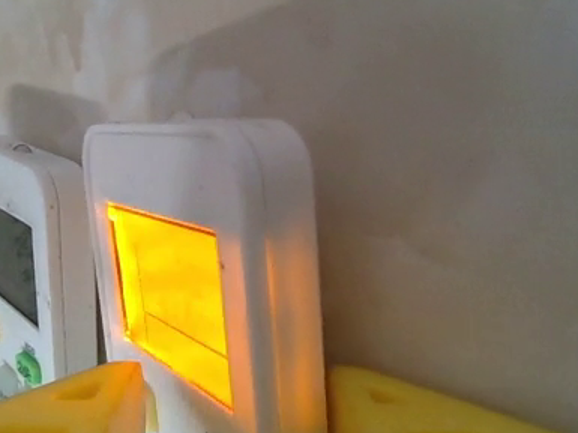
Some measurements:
Operator: Find how much the white remote at x=210, y=263 is above or below the end effector axis, per the wrist camera. Report lengths in millimetres.
Robot: In the wrist camera image, the vertical offset of the white remote at x=210, y=263 from the gripper's pointing line is 24 millimeters up.
Operator: Lateral shift needed to align the end effector with the white remote at x=210, y=263? Report lengths in millimetres.
Robot: The lateral offset of the white remote at x=210, y=263 from the gripper fingertips is 4 millimeters to the left.
